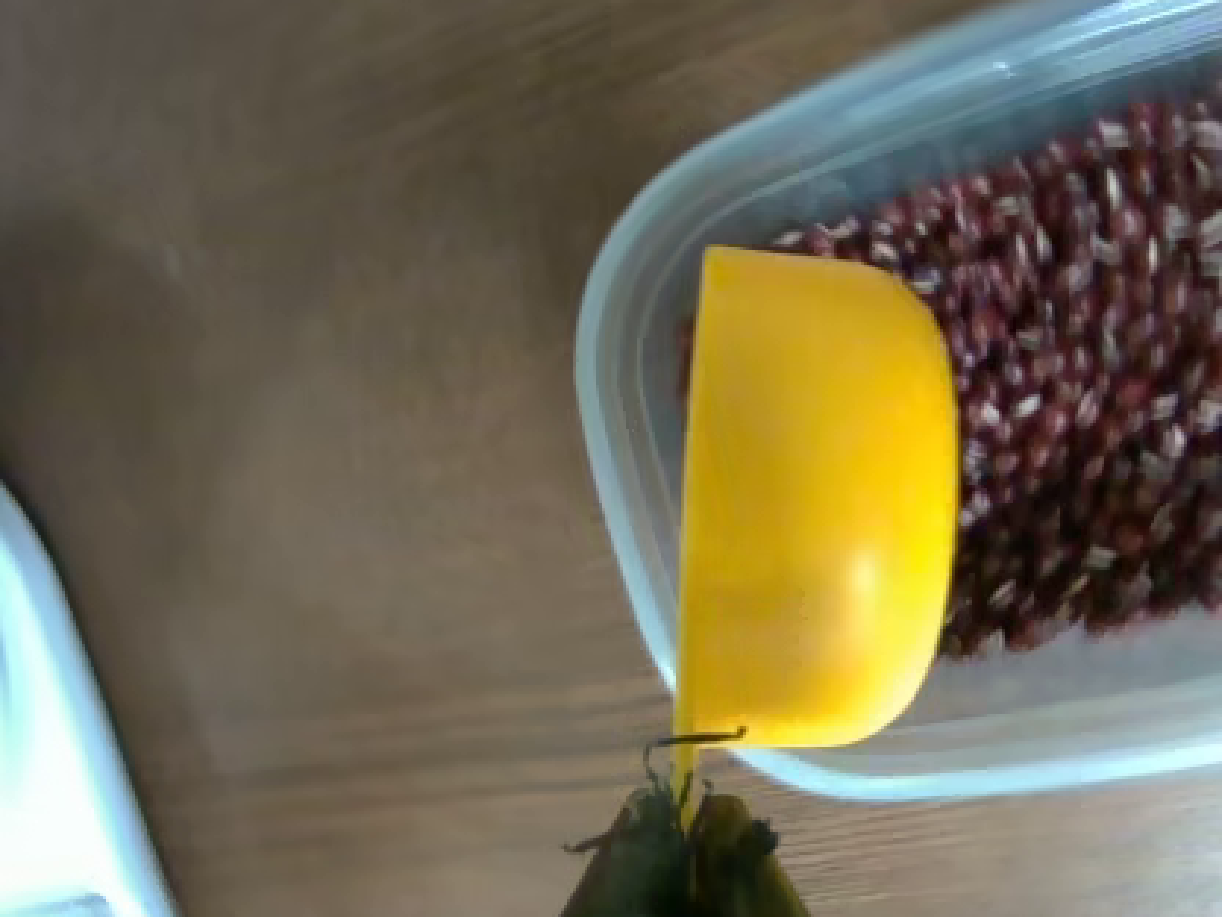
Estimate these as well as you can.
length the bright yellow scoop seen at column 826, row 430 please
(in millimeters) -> Probably 64 mm.
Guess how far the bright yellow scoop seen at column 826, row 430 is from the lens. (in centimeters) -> Looks like 11.7 cm.
